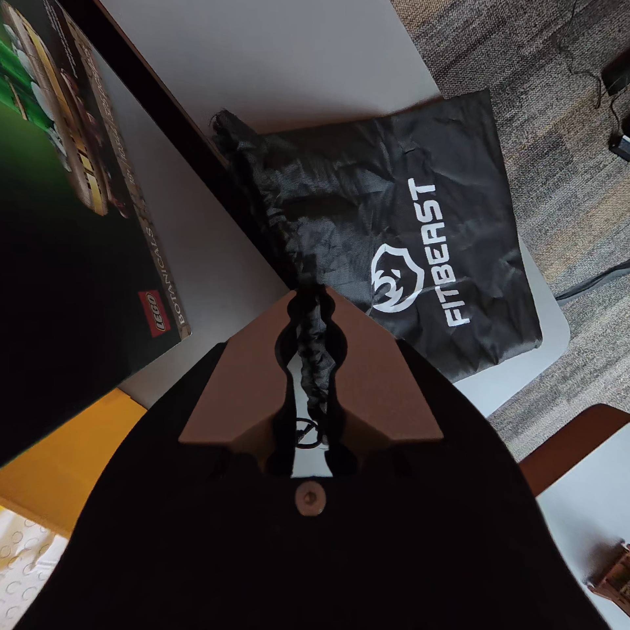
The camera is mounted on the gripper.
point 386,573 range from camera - 41 millimeters.
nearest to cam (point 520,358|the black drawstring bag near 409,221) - The black drawstring bag near 409,221.
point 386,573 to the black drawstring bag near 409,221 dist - 204 millimeters.
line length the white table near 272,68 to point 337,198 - 98 millimeters.
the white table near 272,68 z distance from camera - 179 millimeters.
